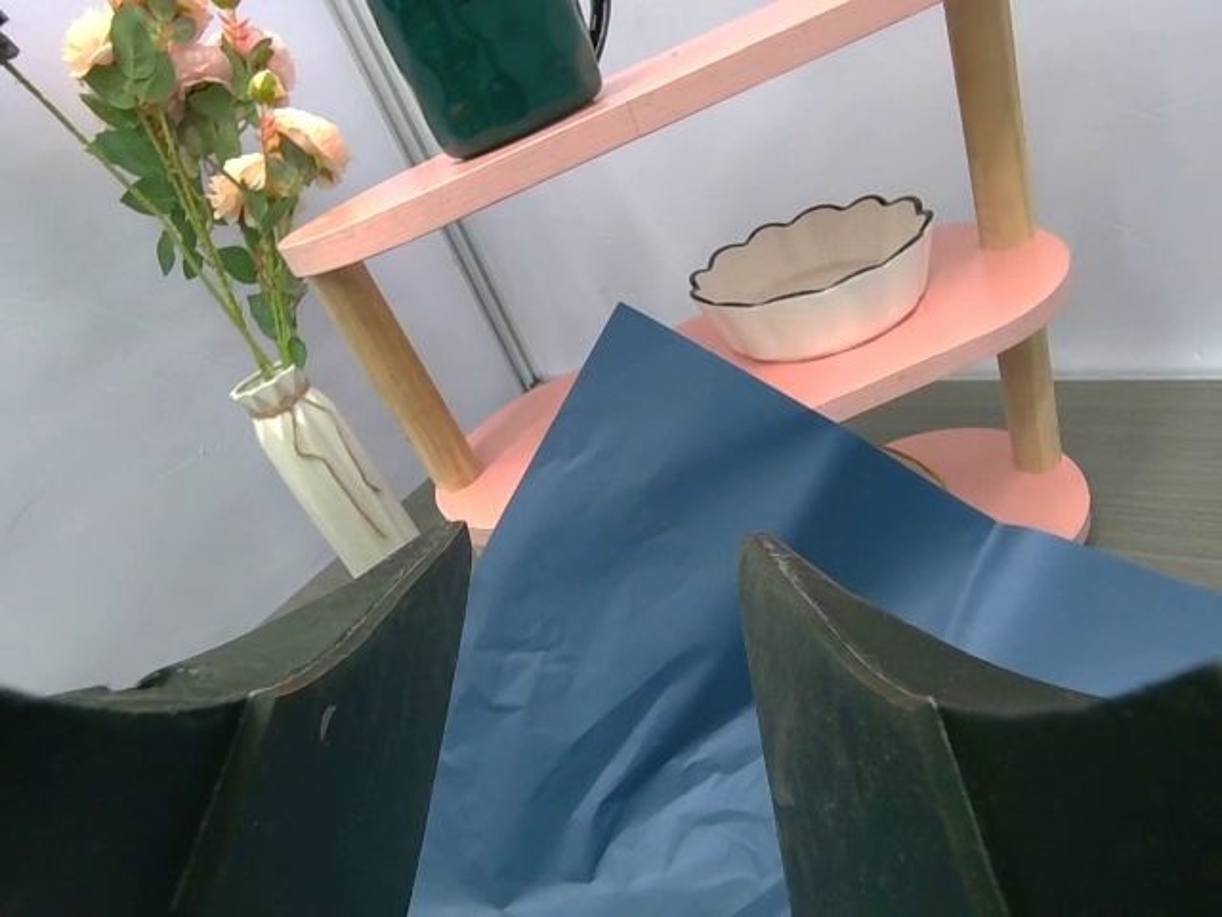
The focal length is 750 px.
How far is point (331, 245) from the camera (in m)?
0.319
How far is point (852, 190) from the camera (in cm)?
67.7
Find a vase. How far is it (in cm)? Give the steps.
Pixel: (308, 440)
Edge pixels: (288, 487), (356, 441)
Size in pixels = √((356 − 288)² + (487 − 441)²) = 82 px
Physical size ≈ 7.6 cm
Distance = focal length × physical size ÷ size in pixels = 750 × 7.6 ÷ 82 = 69.5 cm
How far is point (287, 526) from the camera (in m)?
0.895
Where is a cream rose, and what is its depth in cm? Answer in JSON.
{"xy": [312, 132], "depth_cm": 63.4}
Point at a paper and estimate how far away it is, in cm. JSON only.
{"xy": [600, 791], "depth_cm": 41.2}
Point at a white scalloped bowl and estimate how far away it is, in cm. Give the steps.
Pixel: (804, 300)
Edge pixels: (713, 321), (930, 241)
Size in pixels = √((930 − 713)² + (321 − 241)²) = 231 px
Physical size ≈ 11.9 cm
Distance = focal length × physical size ÷ size in pixels = 750 × 11.9 ÷ 231 = 38.6 cm
